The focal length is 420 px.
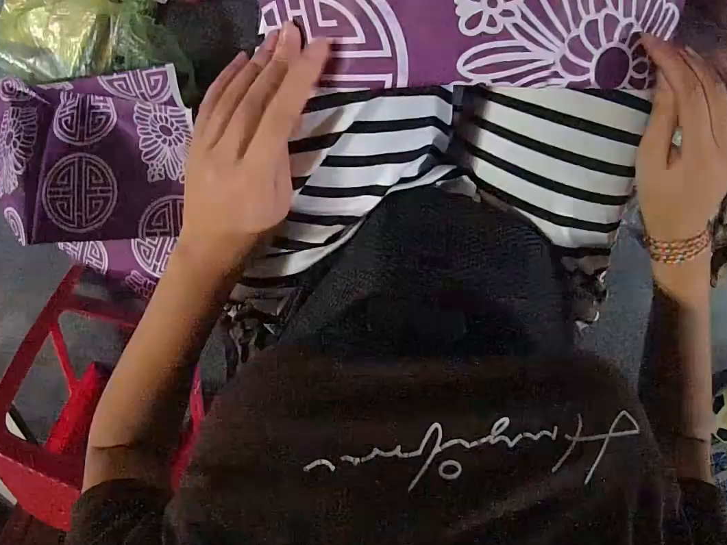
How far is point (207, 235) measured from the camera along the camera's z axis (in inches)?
9.90

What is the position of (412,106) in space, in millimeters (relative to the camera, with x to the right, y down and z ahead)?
(32, -106, 254)

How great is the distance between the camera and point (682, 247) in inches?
8.91

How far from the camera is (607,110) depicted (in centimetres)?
23.0

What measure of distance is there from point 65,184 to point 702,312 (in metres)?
0.821

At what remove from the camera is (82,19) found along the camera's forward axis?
0.453 meters

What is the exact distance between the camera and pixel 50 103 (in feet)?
1.714

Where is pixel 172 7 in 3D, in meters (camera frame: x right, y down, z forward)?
(-0.295, -0.405, 0.507)

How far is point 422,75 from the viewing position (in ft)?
0.667

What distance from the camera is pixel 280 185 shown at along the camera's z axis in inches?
9.80

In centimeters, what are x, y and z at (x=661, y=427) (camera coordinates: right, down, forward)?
(23.6, 12.6, 25.8)

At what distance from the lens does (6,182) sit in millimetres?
521

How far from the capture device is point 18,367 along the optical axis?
1.749ft
